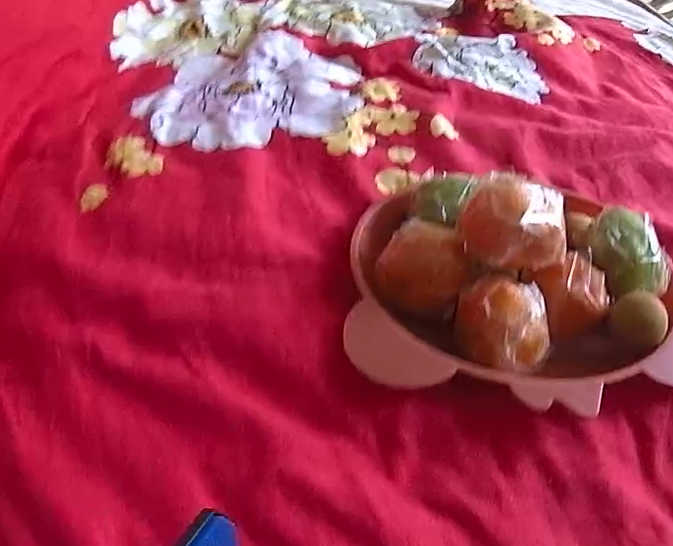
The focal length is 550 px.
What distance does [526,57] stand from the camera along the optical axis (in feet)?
1.357

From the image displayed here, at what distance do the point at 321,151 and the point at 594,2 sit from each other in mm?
657

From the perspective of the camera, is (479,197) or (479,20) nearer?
(479,197)

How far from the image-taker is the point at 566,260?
21.6 centimetres

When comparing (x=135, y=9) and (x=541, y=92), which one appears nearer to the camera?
(x=541, y=92)

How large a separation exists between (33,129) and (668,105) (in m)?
0.497

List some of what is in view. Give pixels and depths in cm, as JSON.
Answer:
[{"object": "red floral bedspread", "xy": [10, 335], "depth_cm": 21.6}]

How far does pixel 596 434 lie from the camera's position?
0.616ft

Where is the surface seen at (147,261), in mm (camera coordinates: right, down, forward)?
(-85, -7, 237)

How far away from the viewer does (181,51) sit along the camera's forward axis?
1.336 feet

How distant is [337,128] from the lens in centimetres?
31.3

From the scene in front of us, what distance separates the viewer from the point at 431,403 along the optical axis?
7.83 inches

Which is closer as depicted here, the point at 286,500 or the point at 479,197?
the point at 286,500

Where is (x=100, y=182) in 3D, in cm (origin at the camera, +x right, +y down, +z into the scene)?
(-12.9, -5.2, 27.8)

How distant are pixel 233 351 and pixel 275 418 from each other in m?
0.033

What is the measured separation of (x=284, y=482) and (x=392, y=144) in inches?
8.14

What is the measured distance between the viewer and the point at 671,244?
267 millimetres

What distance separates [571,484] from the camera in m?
0.175
